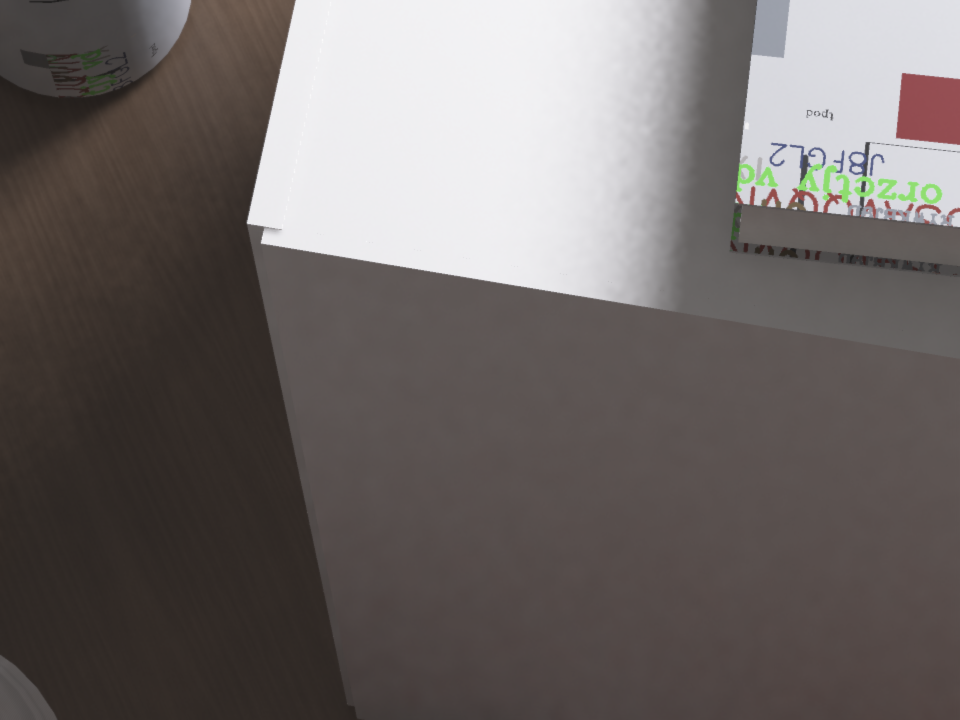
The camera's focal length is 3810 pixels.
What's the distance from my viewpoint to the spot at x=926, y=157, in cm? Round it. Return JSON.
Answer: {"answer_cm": 74}
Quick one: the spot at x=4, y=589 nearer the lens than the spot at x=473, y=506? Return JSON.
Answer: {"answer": false}
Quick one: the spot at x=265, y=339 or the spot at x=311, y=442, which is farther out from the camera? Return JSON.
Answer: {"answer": "spot at x=265, y=339"}
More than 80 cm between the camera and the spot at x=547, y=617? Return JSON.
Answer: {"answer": true}
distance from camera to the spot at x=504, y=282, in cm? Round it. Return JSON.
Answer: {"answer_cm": 76}
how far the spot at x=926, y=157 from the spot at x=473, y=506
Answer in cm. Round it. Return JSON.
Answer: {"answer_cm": 20}
